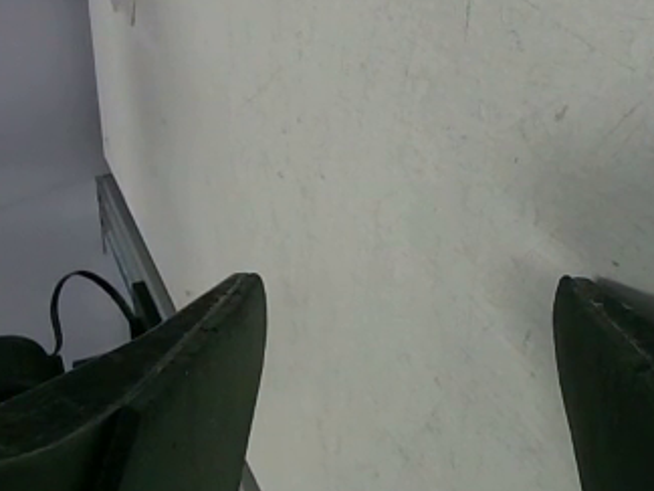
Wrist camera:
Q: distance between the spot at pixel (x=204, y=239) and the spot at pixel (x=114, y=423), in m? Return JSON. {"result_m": 0.35}
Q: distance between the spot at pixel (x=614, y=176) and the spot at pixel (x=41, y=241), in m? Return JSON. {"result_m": 0.79}
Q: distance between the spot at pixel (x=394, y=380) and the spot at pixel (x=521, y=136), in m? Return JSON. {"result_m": 0.10}
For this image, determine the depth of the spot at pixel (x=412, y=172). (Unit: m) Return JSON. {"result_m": 0.20}
